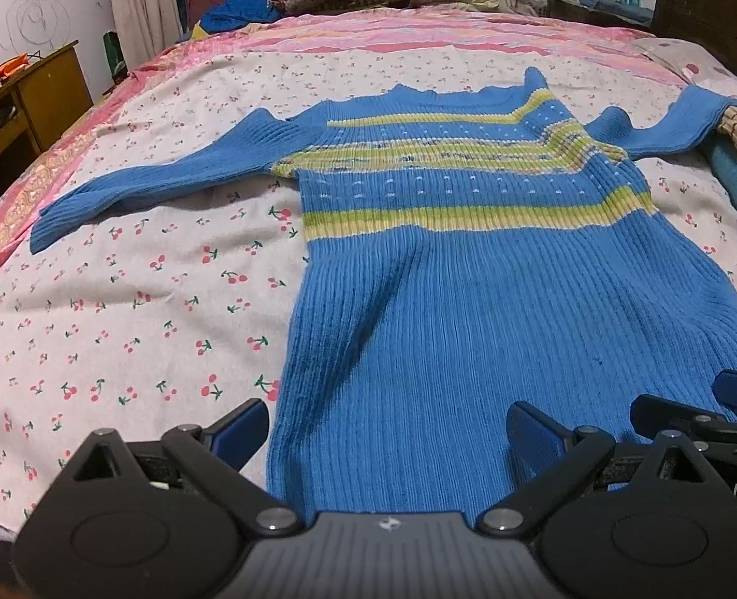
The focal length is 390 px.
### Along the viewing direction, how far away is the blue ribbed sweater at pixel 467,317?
216 millimetres

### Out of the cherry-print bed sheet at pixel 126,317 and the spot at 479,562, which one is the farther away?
the cherry-print bed sheet at pixel 126,317

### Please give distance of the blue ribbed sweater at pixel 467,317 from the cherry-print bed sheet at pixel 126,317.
238 millimetres

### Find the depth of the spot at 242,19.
1475 millimetres

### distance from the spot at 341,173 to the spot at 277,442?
201 millimetres

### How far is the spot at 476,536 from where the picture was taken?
53 millimetres

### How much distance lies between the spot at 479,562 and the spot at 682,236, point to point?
324 millimetres

